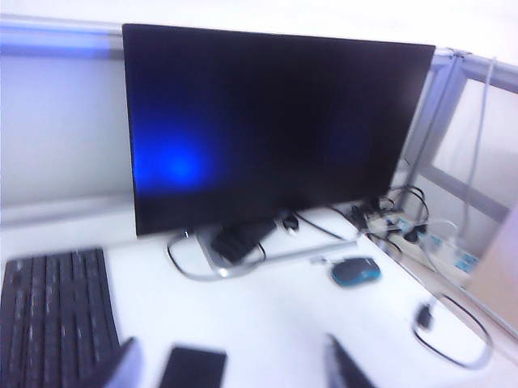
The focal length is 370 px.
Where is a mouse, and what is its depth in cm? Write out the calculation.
Pixel: (354, 271)
Opposite edges: (331, 276), (377, 265)
Size in the image = √((377 - 331)² + (276 - 265)²) = 47 px
Real size ≈ 9.0 cm
Depth = focal length · real size / size in the image = 370 · 9.0 / 47 = 70.9 cm
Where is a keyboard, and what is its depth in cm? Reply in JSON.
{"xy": [53, 356], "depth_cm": 9.0}
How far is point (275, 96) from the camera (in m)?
0.573
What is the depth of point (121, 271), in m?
0.644
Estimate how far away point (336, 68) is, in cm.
59.4
